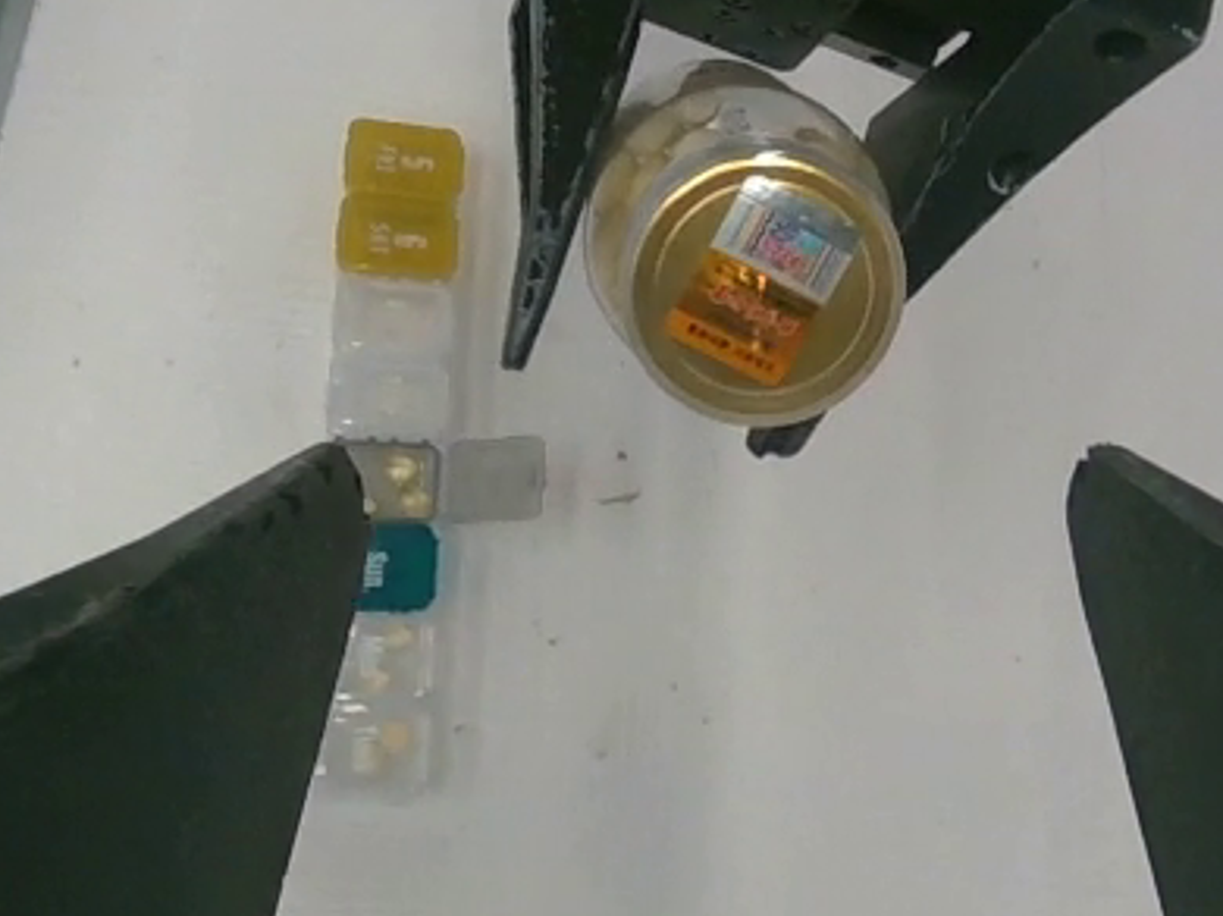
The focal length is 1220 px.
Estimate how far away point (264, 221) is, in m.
0.440
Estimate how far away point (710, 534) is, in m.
0.462
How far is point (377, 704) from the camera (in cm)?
39.4
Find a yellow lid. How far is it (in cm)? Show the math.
Pixel: (766, 283)
Edge pixels: (723, 420), (808, 164)
Size in the image = sqrt((808 - 723)^2 + (420 - 164)^2) = 270 px
Real size: about 3.8 cm
Depth = focal length * real size / size in the image = 1220 * 3.8 / 270 = 17.2 cm
